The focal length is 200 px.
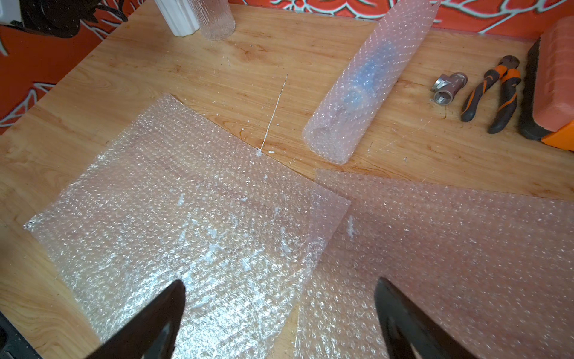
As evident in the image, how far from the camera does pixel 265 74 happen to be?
412 millimetres

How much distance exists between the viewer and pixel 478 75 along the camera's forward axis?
1.144ft

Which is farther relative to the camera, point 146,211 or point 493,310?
point 146,211

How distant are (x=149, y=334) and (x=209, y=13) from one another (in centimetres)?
54.9

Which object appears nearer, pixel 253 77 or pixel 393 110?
pixel 393 110

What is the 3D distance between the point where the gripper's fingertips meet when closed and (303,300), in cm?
16.8

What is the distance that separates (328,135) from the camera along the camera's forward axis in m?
0.267

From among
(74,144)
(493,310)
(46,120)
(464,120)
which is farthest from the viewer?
(46,120)

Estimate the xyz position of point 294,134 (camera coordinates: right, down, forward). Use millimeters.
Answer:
(24, -64, 341)

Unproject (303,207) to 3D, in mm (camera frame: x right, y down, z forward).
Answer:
(31, 42, 281)

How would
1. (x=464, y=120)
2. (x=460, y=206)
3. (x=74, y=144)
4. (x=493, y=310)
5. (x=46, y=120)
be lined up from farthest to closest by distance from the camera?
(x=46, y=120) > (x=74, y=144) > (x=464, y=120) > (x=460, y=206) > (x=493, y=310)

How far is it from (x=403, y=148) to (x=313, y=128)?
5.81 inches

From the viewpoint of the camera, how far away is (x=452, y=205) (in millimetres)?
262

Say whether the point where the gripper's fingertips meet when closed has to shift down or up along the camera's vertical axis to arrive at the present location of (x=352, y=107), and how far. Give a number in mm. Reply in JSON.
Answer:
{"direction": "up", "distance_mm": 137}

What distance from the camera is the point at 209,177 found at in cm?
32.4

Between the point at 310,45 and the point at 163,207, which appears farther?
the point at 310,45

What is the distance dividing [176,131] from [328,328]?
14.62 inches

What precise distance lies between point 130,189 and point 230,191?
17.0 centimetres

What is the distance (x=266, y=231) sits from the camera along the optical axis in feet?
0.908

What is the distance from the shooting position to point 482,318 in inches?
8.29

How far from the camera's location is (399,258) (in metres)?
0.244

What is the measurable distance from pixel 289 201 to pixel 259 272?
0.313 feet

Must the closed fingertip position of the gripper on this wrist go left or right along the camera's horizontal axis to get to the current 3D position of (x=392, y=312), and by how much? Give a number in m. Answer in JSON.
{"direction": "right", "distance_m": 0.045}

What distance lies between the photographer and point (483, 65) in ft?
1.172

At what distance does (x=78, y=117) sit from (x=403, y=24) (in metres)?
0.642

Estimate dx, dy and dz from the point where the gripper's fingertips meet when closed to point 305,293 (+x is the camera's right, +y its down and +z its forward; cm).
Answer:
(2.8, 8.0, 14.4)

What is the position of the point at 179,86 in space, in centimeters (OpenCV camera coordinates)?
(-21.6, -17.5, 42.8)
